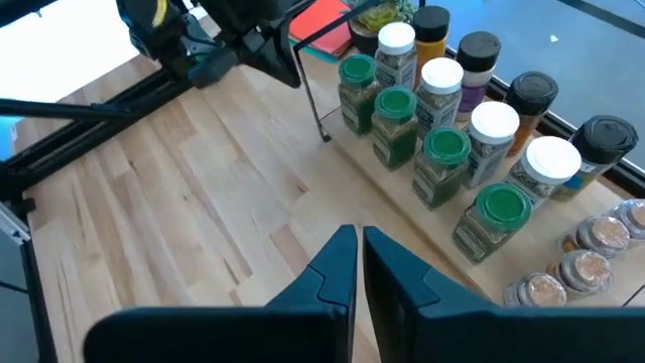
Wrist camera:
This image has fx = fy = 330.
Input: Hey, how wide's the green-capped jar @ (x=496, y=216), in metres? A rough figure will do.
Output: Approximately 0.05 m
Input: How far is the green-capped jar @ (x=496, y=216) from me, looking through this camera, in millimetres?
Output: Approximately 280 mm
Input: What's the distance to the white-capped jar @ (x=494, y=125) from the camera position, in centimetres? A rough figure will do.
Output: Approximately 32 cm
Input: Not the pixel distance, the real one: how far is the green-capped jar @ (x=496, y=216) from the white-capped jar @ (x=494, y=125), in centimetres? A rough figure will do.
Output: Approximately 9 cm
